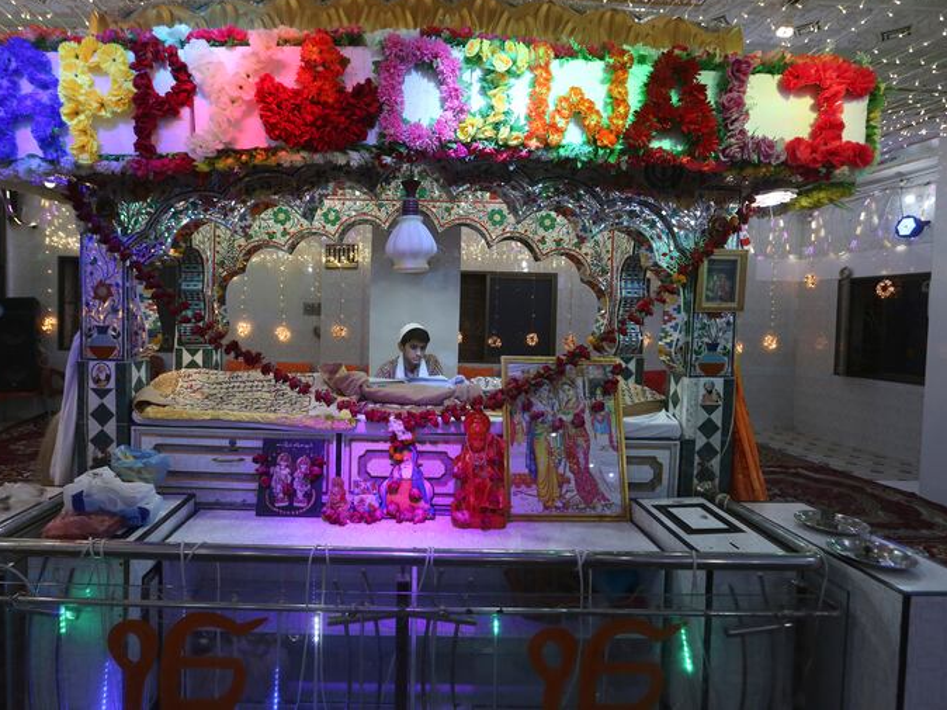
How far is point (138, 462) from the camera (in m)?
3.453
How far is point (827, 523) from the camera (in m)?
3.115
